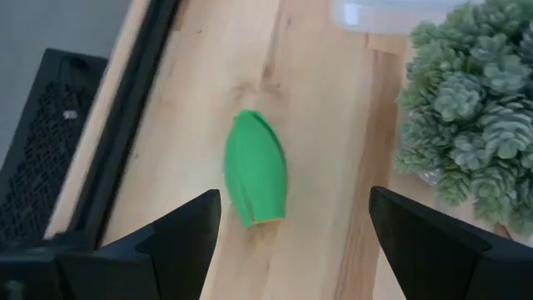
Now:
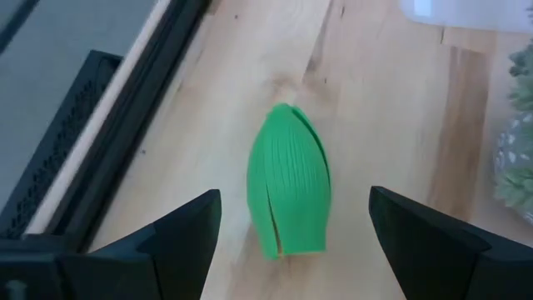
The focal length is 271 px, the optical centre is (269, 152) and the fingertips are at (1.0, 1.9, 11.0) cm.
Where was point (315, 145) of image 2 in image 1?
[274, 142]
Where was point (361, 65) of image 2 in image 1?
[305, 70]
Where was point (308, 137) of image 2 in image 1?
[268, 138]
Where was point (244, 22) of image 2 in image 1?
[207, 35]
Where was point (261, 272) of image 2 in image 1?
[240, 237]
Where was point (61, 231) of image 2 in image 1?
[82, 226]
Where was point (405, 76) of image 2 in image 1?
[339, 77]
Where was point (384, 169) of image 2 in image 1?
[326, 154]
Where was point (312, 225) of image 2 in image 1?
[275, 200]
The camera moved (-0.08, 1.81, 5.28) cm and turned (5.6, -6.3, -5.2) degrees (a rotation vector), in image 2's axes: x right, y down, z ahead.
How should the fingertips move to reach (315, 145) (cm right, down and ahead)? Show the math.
Same point in image 1: (274, 142)
Lens distortion: small
Corrected for the turn = (274, 142) rotated by (-5.6, 6.3, 5.2) degrees = (304, 170)
Disparity in y = 170 - 145 = 25 px
Pixels from centre = 170 - 152 = 18 px
Depth = (focal length * move down - pixels from centre * move ahead) / disparity = (271 * 1.81 - 18 * 5.28) / 25 = (490.51 - 95.04) / 25 = 395.47 / 25 = 15.8 cm
Right of the camera = (x - centre x) * depth / focal length = (315 - 269) * 15.8 / 271 = 2.7 cm
Down from the camera = (y - centre y) * depth / focal length = (145 - 152) * 15.8 / 271 = -0.4 cm
Offset = (right, down, depth) - fingertips = (2.7, -0.4, 15.8) - (1.0, 1.9, 11.0) = (1.7, -2.3, 4.8) cm
Would the fingertips close on that exact spot? no
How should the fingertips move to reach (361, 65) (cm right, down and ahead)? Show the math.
Same point in image 1: (305, 70)
Lens distortion: small
Corrected for the turn = (305, 70) rotated by (-5.6, 6.3, 5.2) degrees = (341, 102)
Disparity in y = 102 - 65 = 37 px
Pixels from centre = 102 - 152 = -50 px
Depth = (focal length * move down - pixels from centre * move ahead) / disparity = (271 * 1.81 - (-50) * 5.28) / 37 = (490.51 - (-264)) / 37 = 754.51 / 37 = 20.4 cm
Right of the camera = (x - centre x) * depth / focal length = (361 - 269) * 20.4 / 271 = 6.9 cm
Down from the camera = (y - centre y) * depth / focal length = (65 - 152) * 20.4 / 271 = -6.5 cm
Offset = (right, down, depth) - fingertips = (6.9, -6.5, 20.4) - (1.0, 1.9, 11.0) = (5.9, -8.4, 9.4) cm
Would the fingertips close on that exact spot? no
